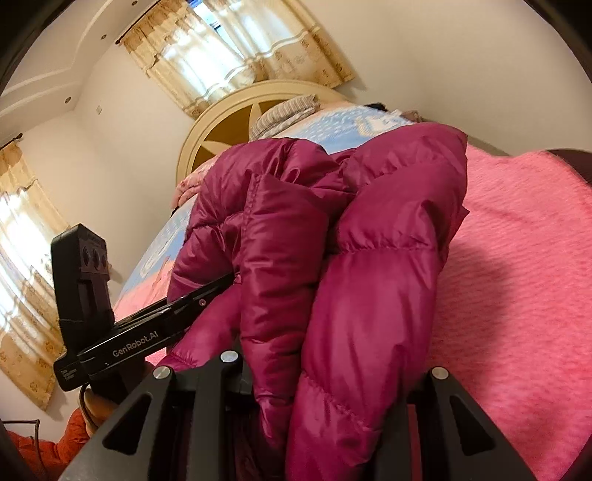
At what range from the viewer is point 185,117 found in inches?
67.54

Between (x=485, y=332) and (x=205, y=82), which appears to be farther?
(x=205, y=82)

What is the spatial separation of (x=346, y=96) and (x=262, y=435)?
2238 mm

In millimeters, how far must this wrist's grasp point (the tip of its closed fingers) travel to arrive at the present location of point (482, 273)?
177

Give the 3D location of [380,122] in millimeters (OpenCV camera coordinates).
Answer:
(265, -422, 606)

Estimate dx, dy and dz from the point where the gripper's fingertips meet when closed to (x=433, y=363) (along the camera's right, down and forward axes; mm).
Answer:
(109, 52, 17)

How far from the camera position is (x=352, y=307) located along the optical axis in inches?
3.01

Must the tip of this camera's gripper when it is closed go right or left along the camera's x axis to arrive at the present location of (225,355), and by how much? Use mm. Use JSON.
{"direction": "left", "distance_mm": 30}

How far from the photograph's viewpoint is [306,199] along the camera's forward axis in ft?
0.328

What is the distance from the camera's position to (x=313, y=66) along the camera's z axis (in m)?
1.441

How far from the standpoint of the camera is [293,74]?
1.511 metres

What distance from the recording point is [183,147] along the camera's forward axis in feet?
6.111

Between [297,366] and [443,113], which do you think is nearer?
[297,366]

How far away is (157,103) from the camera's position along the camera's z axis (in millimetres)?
1567

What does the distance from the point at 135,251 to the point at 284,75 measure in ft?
7.373

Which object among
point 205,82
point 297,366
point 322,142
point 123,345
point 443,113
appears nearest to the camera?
point 297,366

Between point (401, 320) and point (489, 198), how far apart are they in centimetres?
26.2

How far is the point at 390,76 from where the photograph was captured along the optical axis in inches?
58.12

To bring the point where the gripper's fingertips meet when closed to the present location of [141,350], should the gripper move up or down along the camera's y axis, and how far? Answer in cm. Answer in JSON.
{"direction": "down", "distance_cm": 2.5}

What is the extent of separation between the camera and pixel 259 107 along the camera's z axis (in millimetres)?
1670

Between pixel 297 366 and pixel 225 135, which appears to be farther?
pixel 225 135

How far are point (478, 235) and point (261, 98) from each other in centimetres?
201.3

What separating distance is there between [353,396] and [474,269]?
0.189 m

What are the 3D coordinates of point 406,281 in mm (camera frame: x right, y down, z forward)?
(36, 9, 70)

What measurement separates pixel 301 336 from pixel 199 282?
0.312ft

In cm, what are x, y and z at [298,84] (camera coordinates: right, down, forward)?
(0.3, -144.4, 153.4)

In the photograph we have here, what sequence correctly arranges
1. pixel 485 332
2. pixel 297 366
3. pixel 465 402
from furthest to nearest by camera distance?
pixel 485 332 > pixel 297 366 > pixel 465 402
